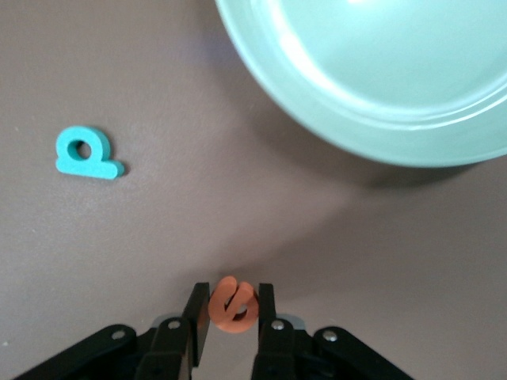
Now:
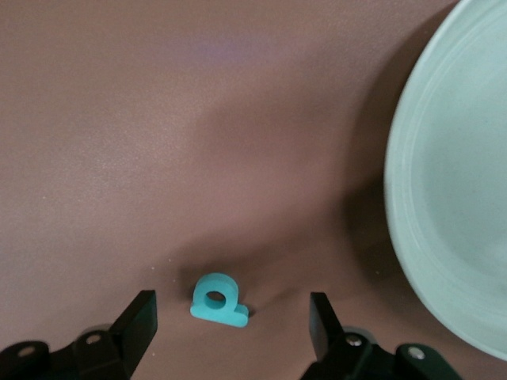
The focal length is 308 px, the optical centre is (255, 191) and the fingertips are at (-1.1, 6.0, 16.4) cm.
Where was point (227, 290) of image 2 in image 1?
[92, 138]
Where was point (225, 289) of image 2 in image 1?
[89, 137]
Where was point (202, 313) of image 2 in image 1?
[68, 167]
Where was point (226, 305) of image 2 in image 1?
[92, 156]
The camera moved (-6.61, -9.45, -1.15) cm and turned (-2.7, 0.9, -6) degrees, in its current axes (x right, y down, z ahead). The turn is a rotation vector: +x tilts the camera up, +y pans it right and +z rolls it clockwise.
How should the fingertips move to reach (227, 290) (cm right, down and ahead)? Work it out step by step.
Same point in image 1: (92, 138)
Lens distortion: small
With the camera's turn undone = (92, 138) rotated by (2.7, -0.9, 6) degrees = (91, 105)
Parallax in y = 105 - 290 = -185 px
Pixels from centre = 105 - 191 = -86 px
Depth = (focal length * move down - pixels from centre * move ahead) / parallax = (308 * (-9.45) - (-86) * (-1.15)) / (-185) = (-2910.6 - 98.9) / (-185) = -3009.5 / (-185) = 16.3 cm
Right of the camera = (x - centre x) * depth / focal length = (227 - 255) * 16.3 / 308 = -1.5 cm
Down from the camera = (y - centre y) * depth / focal length = (290 - 191) * 16.3 / 308 = 5.2 cm
Offset = (right, down, depth) - fingertips = (-1.5, 5.2, 16.3) - (-1.1, 6.0, 16.4) = (-0.4, -0.8, -0.1) cm
Is that point where the fingertips would close? yes
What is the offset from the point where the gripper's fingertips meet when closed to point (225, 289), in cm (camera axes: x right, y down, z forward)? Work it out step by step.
Same point in image 1: (89, 137)
Lens distortion: small
With the camera's turn undone = (89, 137) rotated by (2.7, -0.9, 6) degrees = (88, 104)
Parallax in y = 104 - 289 = -185 px
Pixels from centre = 104 - 191 = -87 px
Depth = (focal length * move down - pixels from centre * move ahead) / parallax = (308 * (-9.45) - (-87) * (-1.15)) / (-185) = (-2910.6 - 100.05) / (-185) = -3010.65 / (-185) = 16.3 cm
Right of the camera = (x - centre x) * depth / focal length = (225 - 255) * 16.3 / 308 = -1.6 cm
Down from the camera = (y - centre y) * depth / focal length = (289 - 191) * 16.3 / 308 = 5.2 cm
Offset = (right, down, depth) - fingertips = (-1.6, 5.2, 16.3) - (-1.1, 6.0, 16.4) = (-0.5, -0.8, -0.1) cm
Is that point where the fingertips would close? yes
